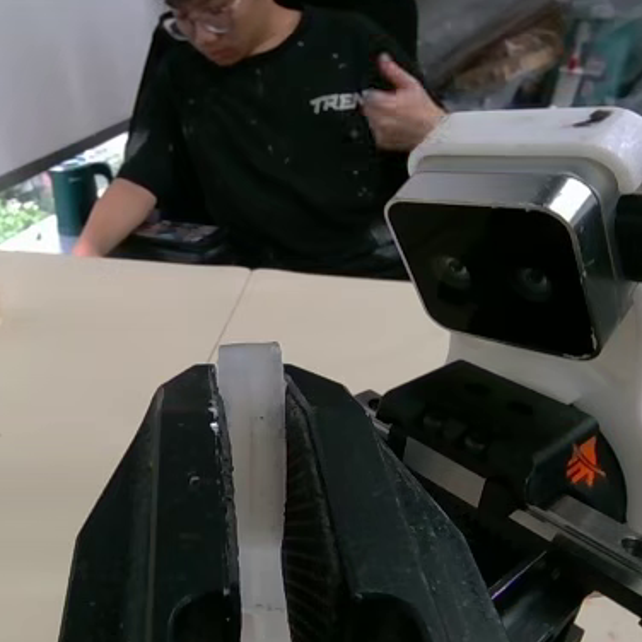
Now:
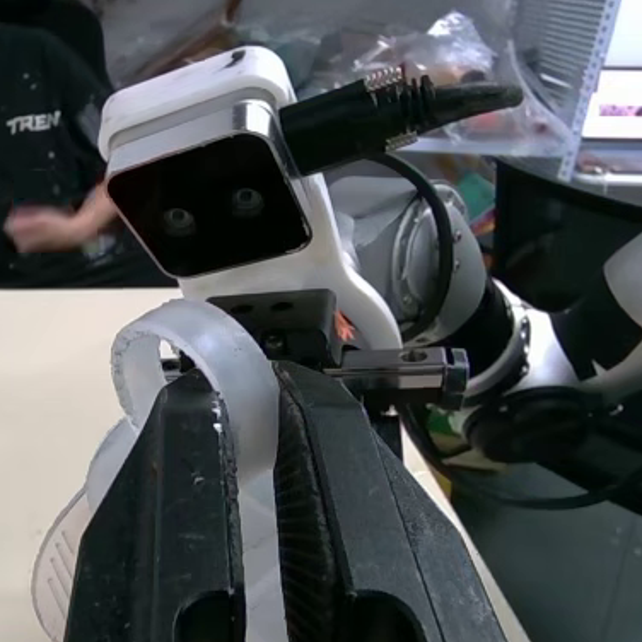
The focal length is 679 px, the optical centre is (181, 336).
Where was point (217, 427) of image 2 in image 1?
on the gripper
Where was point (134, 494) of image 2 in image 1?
on the gripper
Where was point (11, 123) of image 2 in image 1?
[314, 103]
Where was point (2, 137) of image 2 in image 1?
[304, 117]
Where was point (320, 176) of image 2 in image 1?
moved
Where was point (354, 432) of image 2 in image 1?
on the gripper
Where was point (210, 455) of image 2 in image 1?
on the gripper
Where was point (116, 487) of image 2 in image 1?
on the gripper
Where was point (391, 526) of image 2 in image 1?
on the gripper
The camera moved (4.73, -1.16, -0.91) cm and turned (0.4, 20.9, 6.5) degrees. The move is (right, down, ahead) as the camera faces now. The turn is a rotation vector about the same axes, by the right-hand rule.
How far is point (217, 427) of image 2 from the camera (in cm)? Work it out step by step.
Match in image 1: it moves with the camera, so can't triangulate
Depth ≈ 7.8 cm
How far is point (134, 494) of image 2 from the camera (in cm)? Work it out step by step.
Match in image 1: it moves with the camera, so can't triangulate
Depth ≈ 7.0 cm
